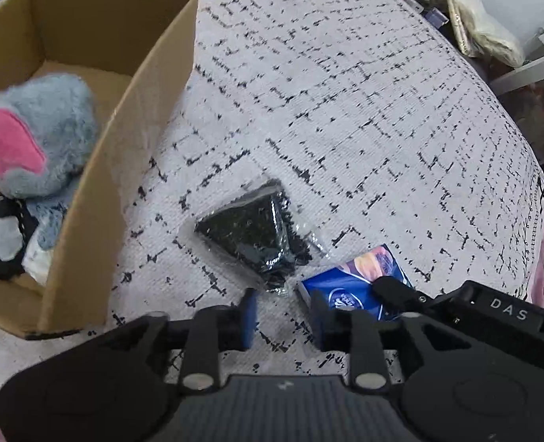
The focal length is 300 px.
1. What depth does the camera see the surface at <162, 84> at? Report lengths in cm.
Its depth is about 14.4 cm.
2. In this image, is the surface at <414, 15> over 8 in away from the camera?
yes
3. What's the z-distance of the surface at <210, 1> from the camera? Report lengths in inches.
It's roughly 10.4 in from the lens.
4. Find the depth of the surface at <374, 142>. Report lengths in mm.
The depth is 262 mm.
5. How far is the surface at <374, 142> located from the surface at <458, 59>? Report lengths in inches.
Around 15.7 in.
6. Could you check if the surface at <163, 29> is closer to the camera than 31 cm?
yes
